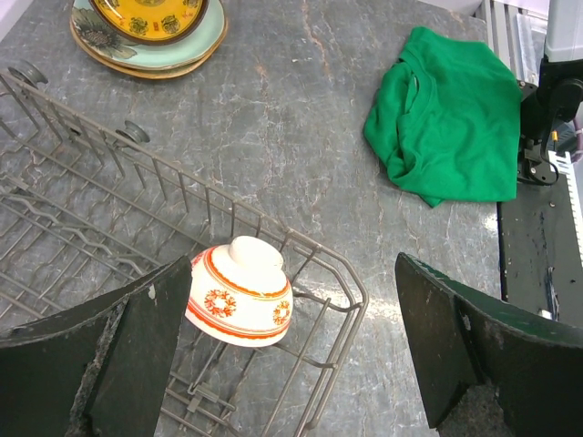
With the camera held level facing south, which way from centre lies the yellow plate at column 147, row 22, west or east?
Answer: east
If this photo were cut into a left photo and a right photo, which one, right or left, would the yellow plate at column 147, row 22 mostly be missing from?
Answer: right
